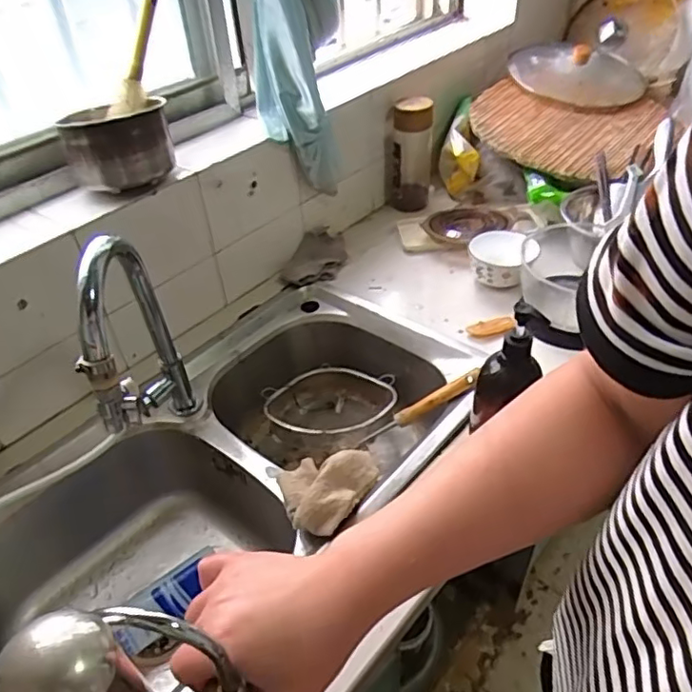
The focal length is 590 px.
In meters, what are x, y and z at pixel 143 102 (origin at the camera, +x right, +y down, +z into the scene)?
(-0.291, -0.348, 0.847)

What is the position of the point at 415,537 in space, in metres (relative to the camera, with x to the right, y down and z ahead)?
(0.041, 0.115, 0.349)

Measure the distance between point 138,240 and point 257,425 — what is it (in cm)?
34.9

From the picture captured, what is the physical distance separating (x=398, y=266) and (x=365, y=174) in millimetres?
207

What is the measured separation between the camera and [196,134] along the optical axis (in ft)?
3.170

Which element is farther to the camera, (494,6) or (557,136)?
(494,6)

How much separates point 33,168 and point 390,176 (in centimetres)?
65.5

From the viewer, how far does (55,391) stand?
781mm

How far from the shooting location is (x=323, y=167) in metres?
1.036

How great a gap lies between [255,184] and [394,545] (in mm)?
727

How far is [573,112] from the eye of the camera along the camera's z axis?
1.196 m

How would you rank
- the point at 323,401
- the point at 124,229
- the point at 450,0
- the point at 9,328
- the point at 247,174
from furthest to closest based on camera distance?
the point at 450,0 → the point at 323,401 → the point at 247,174 → the point at 124,229 → the point at 9,328

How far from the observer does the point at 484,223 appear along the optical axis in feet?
3.663

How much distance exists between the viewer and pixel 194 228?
0.889m

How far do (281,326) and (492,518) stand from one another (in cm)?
65.0

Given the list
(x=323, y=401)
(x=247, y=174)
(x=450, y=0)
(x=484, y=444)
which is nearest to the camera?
(x=484, y=444)

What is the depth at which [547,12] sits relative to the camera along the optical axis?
1389 mm

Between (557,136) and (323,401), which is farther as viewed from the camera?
(557,136)

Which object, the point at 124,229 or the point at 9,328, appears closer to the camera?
the point at 9,328

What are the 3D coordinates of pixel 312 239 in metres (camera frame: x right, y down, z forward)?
(-0.062, -0.195, 1.089)

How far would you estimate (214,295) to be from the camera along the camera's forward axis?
3.164 ft

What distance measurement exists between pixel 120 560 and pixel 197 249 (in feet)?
1.550

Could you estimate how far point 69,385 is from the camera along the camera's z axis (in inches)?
31.06
